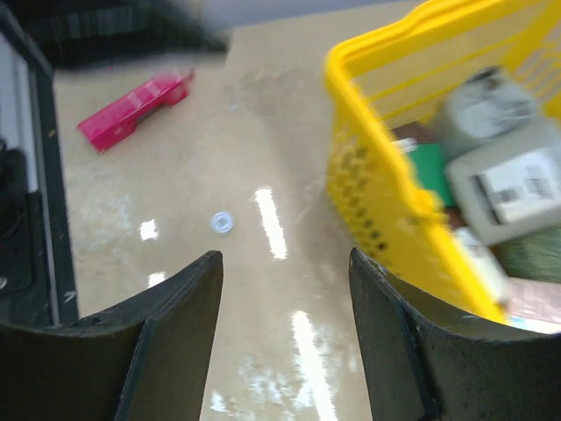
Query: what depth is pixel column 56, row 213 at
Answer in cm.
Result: About 46.2 cm.
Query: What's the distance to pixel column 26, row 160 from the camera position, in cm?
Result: About 47.5 cm.
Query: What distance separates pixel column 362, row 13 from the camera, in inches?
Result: About 24.0 in.
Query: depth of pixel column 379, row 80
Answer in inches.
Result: About 13.0 in.
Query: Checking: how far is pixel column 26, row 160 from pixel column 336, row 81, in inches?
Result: About 17.8 in.
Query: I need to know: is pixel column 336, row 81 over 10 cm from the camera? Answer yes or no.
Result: Yes.
